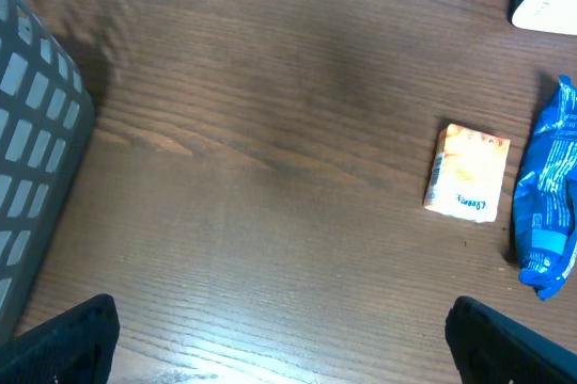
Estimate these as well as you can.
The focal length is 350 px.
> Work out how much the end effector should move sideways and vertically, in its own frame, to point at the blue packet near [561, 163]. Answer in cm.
Right by 24.5 cm, then down by 3.6 cm.
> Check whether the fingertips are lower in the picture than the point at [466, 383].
No.
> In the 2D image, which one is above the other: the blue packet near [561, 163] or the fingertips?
The blue packet near [561, 163].
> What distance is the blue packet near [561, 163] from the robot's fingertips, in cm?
32.5 cm.
